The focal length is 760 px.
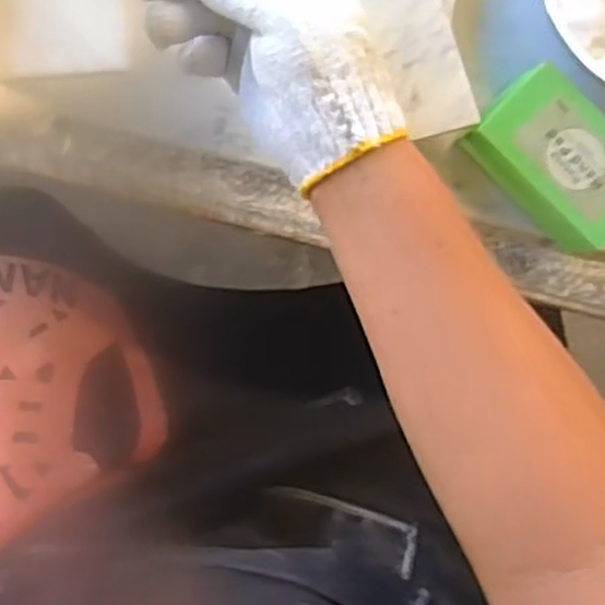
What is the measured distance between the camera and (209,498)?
539mm

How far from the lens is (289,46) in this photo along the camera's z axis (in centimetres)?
32.8

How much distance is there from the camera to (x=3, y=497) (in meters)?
0.449

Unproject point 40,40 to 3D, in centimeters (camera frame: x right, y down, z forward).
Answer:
(-11.7, -11.7, 31.7)

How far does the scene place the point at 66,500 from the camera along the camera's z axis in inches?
18.21

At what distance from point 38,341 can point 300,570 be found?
8.66 inches

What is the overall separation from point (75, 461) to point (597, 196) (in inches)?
13.48

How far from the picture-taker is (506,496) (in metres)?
0.356

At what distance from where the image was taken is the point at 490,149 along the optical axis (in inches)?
17.55

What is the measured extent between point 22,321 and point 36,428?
0.235 ft

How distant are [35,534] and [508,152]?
13.70 inches

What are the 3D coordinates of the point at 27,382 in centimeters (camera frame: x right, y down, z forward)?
(-18.0, 5.3, 48.1)

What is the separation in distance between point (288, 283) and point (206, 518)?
0.183 m

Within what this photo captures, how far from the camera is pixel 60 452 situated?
18.68 inches

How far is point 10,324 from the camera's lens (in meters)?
0.491

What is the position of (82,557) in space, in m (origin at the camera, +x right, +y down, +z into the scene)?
(-0.125, 0.142, 0.428)

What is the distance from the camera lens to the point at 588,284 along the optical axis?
50.1cm
